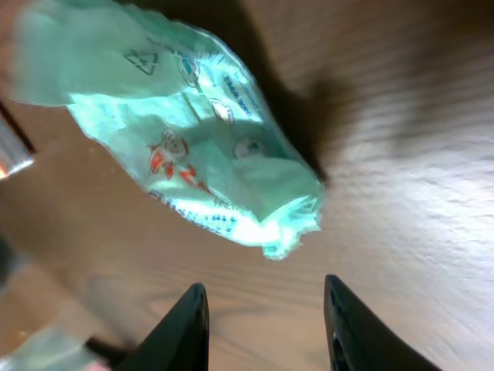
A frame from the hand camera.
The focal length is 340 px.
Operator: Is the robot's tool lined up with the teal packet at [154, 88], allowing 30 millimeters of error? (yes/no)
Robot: no
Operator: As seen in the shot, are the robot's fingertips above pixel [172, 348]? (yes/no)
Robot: yes
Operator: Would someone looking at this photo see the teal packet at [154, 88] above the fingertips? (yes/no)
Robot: yes
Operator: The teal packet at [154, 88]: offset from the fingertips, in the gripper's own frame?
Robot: 29 millimeters to the left, 57 millimeters up, 25 millimeters forward
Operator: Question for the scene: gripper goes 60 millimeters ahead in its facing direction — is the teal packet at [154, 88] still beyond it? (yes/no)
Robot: no
